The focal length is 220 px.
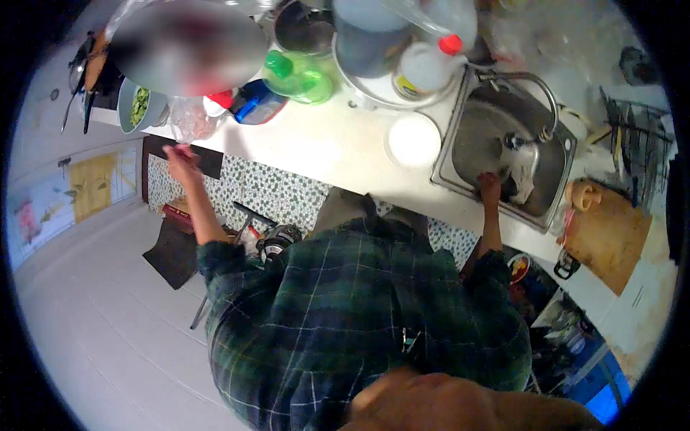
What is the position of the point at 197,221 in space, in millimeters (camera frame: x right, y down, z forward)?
(-305, 23, 379)

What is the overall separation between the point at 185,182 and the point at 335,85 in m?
0.416

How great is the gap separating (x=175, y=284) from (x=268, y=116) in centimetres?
116.8

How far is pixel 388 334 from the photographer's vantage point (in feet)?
0.650

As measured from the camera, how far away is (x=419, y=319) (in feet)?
0.721

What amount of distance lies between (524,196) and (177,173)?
1.116 meters

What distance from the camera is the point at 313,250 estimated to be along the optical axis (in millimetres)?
345

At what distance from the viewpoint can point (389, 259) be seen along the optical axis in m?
0.317

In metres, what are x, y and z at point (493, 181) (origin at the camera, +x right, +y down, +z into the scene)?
(0.410, -0.078, 0.516)

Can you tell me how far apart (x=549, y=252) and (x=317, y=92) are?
970 millimetres

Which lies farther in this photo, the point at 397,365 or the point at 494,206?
the point at 494,206

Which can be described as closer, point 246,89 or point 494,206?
point 246,89

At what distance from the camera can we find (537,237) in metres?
0.580

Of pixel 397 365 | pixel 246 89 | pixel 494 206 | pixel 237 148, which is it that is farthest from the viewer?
pixel 237 148

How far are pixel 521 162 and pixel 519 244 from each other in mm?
334

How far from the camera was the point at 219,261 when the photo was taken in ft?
1.243

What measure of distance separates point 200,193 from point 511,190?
0.999 m

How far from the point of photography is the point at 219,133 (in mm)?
560

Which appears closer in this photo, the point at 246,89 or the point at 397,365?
the point at 397,365

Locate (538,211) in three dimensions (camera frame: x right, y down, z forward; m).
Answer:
(0.791, 0.008, 0.659)

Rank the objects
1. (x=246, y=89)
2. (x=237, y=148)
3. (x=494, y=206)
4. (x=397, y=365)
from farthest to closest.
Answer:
(x=237, y=148)
(x=494, y=206)
(x=246, y=89)
(x=397, y=365)

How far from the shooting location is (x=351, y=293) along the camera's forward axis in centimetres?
25.5

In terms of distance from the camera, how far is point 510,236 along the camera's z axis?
2.011 ft
